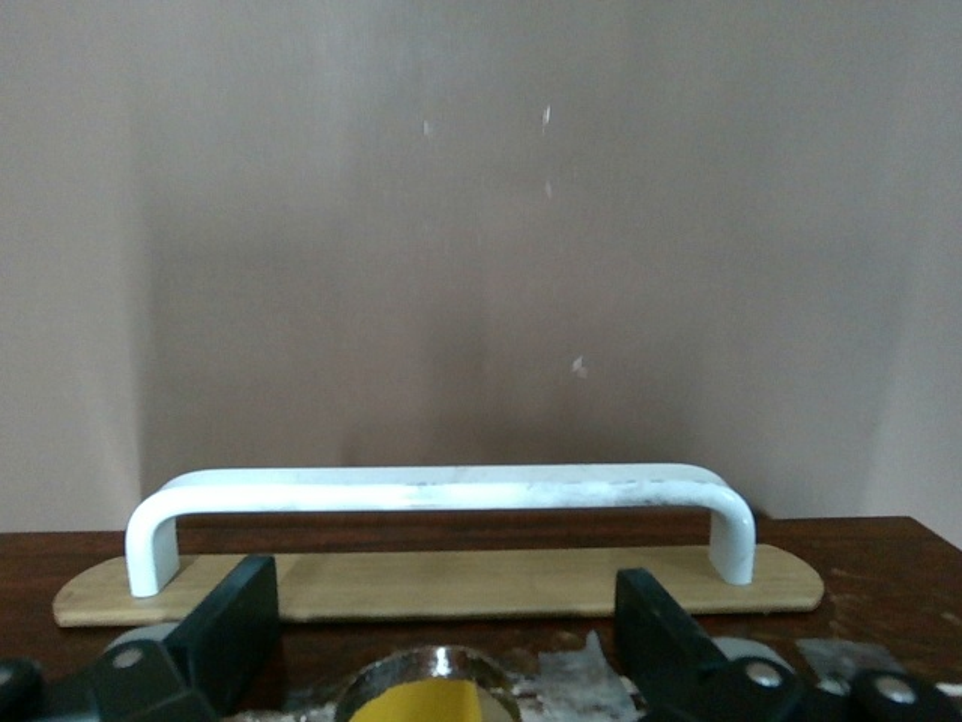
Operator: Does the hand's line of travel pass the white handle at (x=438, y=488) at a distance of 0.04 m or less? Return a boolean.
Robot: True
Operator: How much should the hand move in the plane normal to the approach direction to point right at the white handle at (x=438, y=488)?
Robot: 0.4 cm to the left, then 2.5 cm up.
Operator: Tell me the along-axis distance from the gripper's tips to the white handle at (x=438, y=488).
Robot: 1.3 cm.
